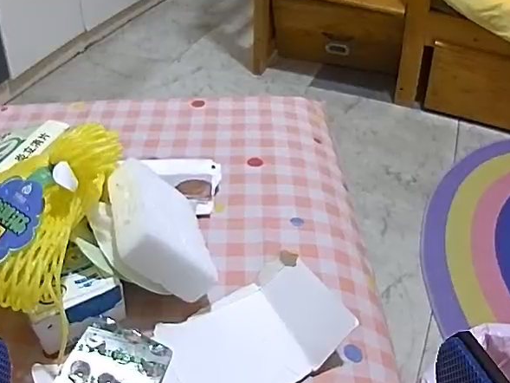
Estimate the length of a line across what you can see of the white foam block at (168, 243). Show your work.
Actual size ≈ 9.3 cm
Endpoints: (110, 196), (215, 281)
Apparent size = √((215 − 110)² + (281 − 196)²) = 135 px
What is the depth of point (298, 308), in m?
0.354
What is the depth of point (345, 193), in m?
0.506
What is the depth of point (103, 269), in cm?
33.9
